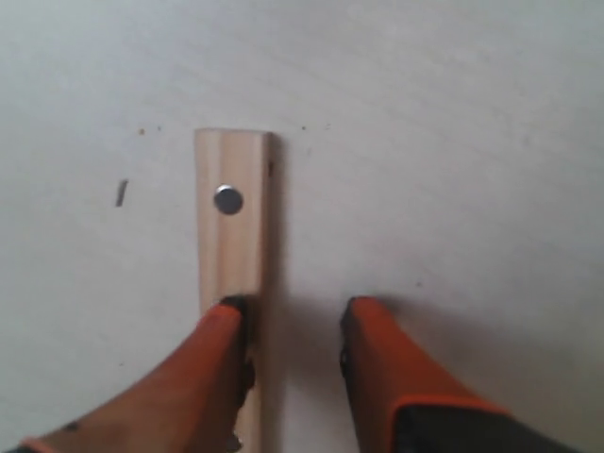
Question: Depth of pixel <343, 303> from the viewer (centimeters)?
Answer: Close to 11.6 cm.

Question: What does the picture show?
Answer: A blurry close-up shows orange and black gripper fingers around a light wooden strip with a dark round spot, on a pale surface.

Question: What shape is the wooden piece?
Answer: Long, narrow and straight-edged

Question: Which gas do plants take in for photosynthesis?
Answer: Plants take in carbon dioxide for photosynthesis.

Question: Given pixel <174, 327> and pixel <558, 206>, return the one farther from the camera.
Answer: Pixel <174, 327> is deeper.

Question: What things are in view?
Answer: Wooden strip, orange and black gripper fingers, pale surface

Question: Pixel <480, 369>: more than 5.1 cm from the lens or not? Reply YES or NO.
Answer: YES.

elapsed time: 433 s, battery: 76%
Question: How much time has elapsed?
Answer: The elapsed time is 433 s.

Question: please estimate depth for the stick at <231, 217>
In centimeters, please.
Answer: That's 10.9 cm.

